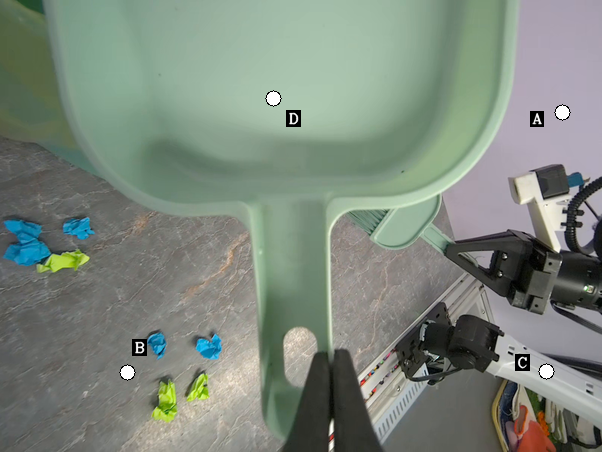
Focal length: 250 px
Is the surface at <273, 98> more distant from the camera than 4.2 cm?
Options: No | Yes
Yes
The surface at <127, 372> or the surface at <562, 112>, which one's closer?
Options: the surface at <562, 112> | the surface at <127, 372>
the surface at <127, 372>
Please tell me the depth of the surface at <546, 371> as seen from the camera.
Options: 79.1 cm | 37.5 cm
37.5 cm
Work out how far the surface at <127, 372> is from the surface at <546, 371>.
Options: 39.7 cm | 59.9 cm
59.9 cm
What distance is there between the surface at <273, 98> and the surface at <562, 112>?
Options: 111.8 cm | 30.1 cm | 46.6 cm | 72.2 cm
72.2 cm
